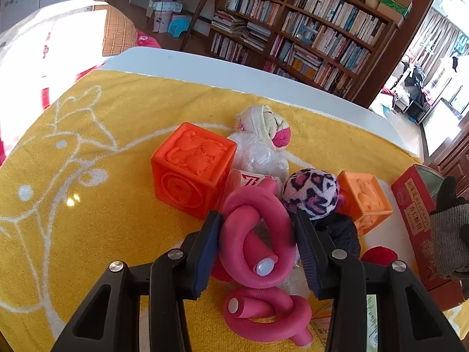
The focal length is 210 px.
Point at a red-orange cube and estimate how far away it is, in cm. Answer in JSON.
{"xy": [191, 168], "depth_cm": 14.3}
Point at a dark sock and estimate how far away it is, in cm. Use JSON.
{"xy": [338, 227], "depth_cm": 15.2}
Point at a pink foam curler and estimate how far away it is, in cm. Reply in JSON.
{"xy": [255, 247], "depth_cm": 10.6}
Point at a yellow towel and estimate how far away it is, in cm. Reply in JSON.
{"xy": [88, 194], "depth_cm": 13.9}
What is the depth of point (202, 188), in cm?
14.2
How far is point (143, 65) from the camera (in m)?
0.332
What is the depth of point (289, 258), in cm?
10.7
